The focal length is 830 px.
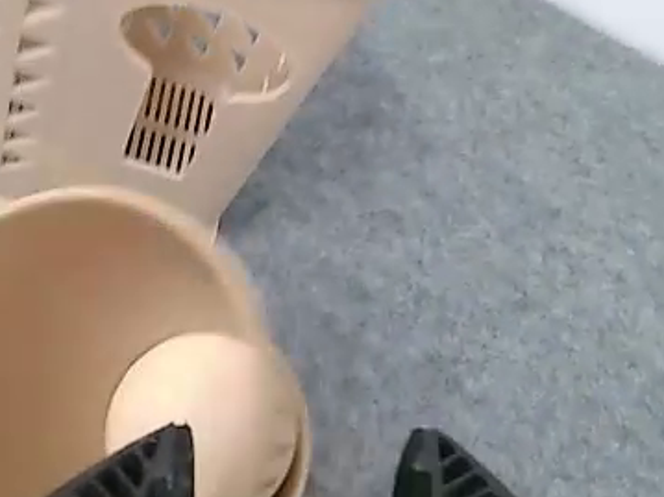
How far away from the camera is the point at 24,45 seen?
0.237 metres

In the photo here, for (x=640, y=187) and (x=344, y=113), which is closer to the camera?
(x=344, y=113)

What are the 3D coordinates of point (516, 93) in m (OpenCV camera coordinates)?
(0.101, -0.085, 0.478)

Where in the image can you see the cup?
(8, 372)

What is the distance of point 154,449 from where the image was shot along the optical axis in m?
0.123

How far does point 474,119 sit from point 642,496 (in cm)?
20.4

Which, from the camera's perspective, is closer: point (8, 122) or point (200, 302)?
point (200, 302)

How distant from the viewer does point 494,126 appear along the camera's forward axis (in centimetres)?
45.8

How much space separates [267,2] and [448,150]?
23.3 centimetres

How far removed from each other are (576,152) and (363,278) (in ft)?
0.557

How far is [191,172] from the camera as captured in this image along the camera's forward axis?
285mm

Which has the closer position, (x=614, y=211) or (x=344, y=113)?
(x=344, y=113)

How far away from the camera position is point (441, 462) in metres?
0.122

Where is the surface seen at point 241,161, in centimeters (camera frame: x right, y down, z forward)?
(-3.0, -2.9, 28.1)

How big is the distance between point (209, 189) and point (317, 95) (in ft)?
0.440

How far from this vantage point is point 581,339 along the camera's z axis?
1.361ft

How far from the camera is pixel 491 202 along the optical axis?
0.430m

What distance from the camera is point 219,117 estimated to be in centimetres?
25.8
